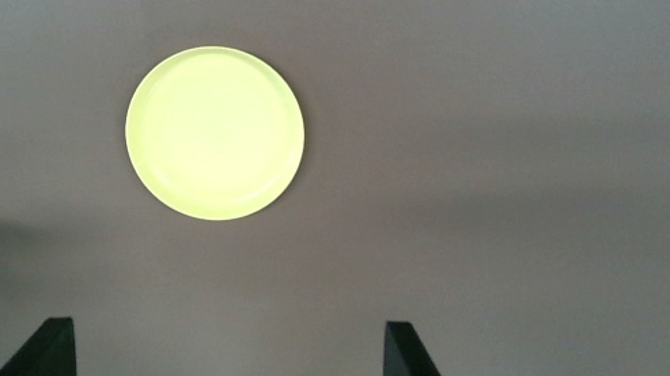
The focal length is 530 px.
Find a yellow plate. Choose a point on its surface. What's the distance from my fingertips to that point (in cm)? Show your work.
Where the fingertips would meet: at (235, 334), depth ≈ 16.4 cm
Yellow plate: at (214, 128), depth ≈ 55.8 cm
Ahead = object depth - fingertip depth = 55.8 - 16.4 = 39.4 cm
Right of the fingertips ≈ -4.8 cm
Down from the fingertips ≈ -7.6 cm
Straight-line distance = √(ahead² + right² + down²) = √(39.4² + (-4.8)² + (-7.6)²) = 40.4 cm
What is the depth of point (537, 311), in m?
0.604
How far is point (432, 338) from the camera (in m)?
0.617
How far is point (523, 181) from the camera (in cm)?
56.7
